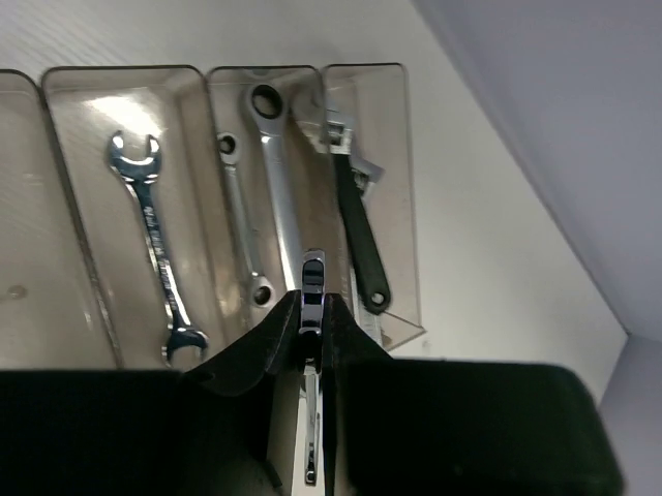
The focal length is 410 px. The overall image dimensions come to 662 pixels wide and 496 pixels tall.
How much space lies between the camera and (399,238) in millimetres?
412

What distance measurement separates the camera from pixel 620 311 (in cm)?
80.2

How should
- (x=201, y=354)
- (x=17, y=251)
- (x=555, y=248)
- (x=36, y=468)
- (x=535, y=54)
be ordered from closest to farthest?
(x=36, y=468), (x=17, y=251), (x=201, y=354), (x=535, y=54), (x=555, y=248)

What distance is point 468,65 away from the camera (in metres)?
0.423

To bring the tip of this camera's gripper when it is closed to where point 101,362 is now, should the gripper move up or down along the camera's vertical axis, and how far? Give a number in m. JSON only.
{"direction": "down", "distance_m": 0.056}

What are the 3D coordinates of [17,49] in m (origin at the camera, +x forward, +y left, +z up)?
(0.218, 0.169, 0.112)

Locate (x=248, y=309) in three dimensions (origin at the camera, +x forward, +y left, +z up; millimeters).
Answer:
(324, 63, -44)

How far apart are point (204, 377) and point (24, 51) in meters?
0.248

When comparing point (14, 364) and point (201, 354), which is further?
point (201, 354)

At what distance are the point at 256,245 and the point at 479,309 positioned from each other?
1.088ft

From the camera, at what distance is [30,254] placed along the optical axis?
0.238 m

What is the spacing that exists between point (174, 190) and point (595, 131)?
16.63 inches

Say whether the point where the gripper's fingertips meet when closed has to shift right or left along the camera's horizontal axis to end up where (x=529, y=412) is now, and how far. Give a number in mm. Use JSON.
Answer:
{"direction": "right", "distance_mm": 21}

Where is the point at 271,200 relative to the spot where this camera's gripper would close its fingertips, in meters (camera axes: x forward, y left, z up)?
(0.143, 0.034, 0.056)

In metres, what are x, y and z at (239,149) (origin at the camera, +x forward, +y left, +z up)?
(0.292, 0.063, 0.076)

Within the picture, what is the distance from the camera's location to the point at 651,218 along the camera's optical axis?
0.500 metres

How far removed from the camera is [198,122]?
27.7cm

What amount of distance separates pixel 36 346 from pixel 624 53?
48.8cm

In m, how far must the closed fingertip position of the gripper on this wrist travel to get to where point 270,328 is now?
0.045

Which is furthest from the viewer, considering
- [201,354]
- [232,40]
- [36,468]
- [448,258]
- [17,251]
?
[448,258]

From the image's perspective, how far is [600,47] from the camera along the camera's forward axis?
336mm

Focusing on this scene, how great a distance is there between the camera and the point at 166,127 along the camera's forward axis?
0.874ft

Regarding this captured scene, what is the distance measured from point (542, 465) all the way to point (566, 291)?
0.727 m

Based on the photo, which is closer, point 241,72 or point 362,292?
point 241,72

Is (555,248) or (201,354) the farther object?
(555,248)

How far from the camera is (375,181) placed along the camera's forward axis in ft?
1.116

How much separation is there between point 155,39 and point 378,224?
0.776 feet
